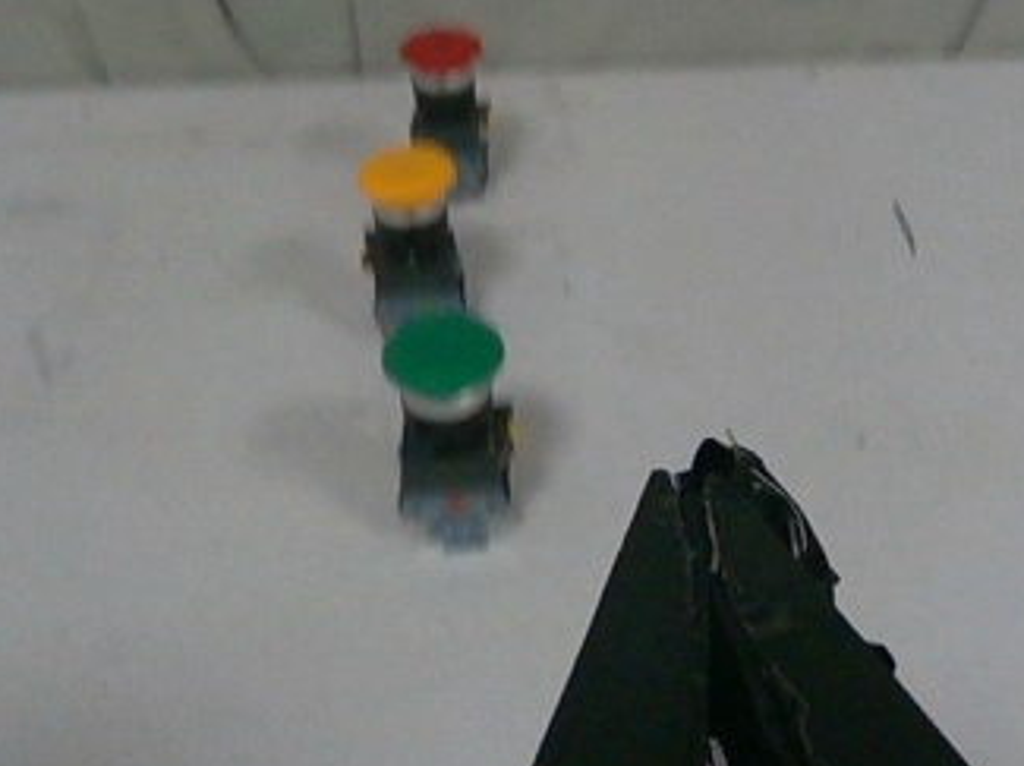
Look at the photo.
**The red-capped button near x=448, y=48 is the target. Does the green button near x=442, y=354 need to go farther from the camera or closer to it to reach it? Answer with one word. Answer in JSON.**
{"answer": "farther"}

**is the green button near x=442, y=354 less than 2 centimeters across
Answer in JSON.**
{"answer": false}

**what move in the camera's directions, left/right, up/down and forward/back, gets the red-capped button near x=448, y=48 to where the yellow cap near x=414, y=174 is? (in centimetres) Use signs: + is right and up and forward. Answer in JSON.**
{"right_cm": -0.6, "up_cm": -6.0, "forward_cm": -9.6}

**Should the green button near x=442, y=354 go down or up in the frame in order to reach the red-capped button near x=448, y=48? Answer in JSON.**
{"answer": "up"}

